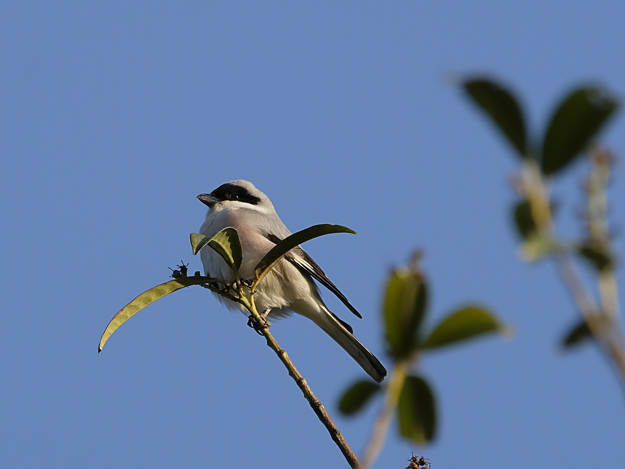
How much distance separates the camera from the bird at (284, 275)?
approximately 34.0 in

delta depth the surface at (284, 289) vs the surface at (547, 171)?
approximately 18.5 in

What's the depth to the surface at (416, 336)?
approximately 16.4 in

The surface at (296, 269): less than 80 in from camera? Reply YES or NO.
YES

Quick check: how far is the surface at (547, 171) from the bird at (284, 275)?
approximately 18.8 in

